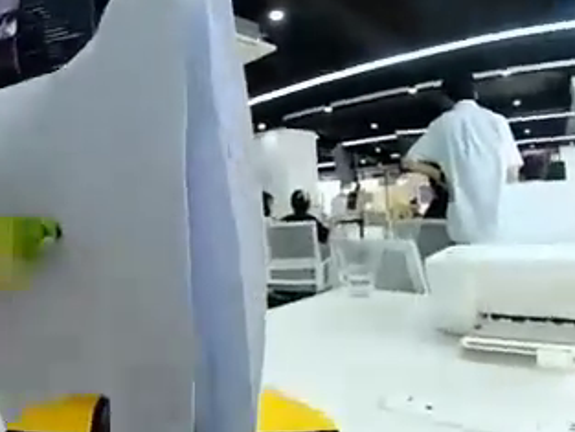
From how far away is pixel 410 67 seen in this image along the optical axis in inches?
180.55

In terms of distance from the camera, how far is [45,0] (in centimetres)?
57.4

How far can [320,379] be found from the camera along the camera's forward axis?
519 millimetres

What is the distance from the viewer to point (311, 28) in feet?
11.519

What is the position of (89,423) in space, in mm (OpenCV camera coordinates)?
(-47, 54, 78)

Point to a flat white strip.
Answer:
(491, 420)

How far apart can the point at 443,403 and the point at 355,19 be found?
3.659 meters

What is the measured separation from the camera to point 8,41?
0.578m

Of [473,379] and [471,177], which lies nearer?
[473,379]

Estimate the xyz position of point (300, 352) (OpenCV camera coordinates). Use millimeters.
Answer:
(31, 228, 634)

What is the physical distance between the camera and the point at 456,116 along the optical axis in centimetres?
193.9

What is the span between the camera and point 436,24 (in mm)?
3432

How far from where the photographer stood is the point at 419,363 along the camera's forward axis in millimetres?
555

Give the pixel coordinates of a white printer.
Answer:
(528, 291)

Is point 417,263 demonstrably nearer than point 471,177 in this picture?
Yes

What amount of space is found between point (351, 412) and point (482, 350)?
0.954 ft

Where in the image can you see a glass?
(359, 263)

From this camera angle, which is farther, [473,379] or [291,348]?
[291,348]

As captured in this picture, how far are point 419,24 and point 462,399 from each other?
3882 millimetres

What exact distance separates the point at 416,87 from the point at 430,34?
1.619 meters
